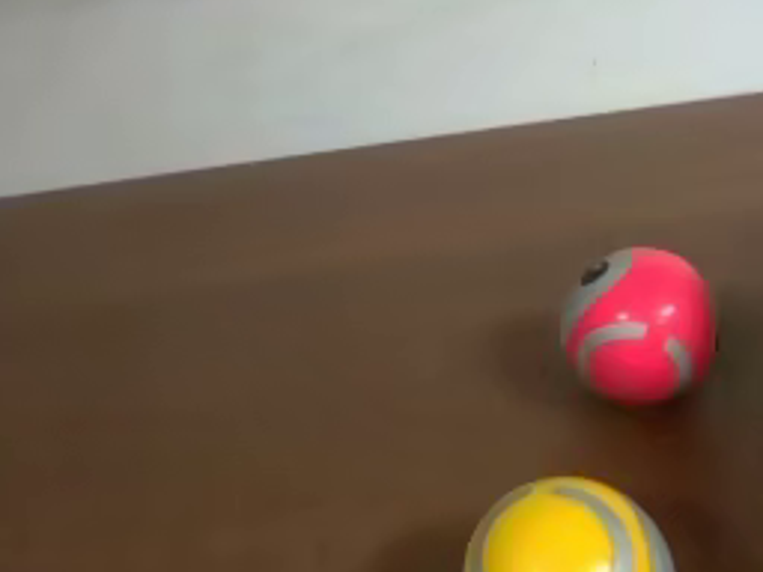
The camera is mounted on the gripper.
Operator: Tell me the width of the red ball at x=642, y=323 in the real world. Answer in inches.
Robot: The red ball at x=642, y=323 has a width of 2.2 in.
